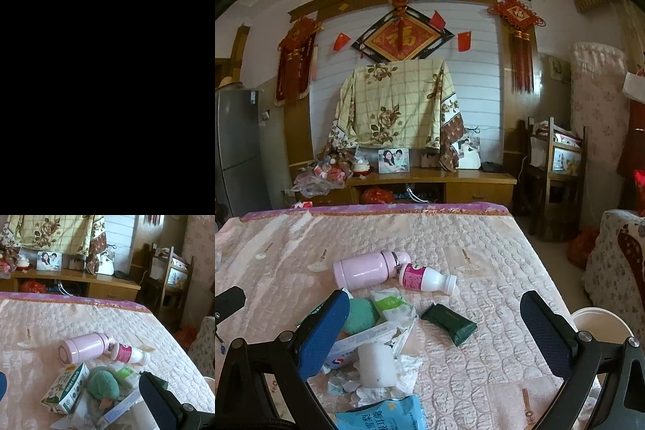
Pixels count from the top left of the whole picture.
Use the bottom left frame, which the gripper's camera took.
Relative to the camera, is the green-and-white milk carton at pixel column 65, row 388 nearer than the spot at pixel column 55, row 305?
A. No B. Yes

B

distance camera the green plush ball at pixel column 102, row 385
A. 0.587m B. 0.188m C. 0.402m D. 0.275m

D

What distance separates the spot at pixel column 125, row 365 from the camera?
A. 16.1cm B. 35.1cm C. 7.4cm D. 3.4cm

B

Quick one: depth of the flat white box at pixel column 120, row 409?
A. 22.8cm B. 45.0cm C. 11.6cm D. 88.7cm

A

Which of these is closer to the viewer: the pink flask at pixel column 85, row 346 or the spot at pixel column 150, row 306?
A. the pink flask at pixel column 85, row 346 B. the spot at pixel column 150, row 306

A

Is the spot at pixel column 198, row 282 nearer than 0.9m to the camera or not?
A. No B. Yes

A

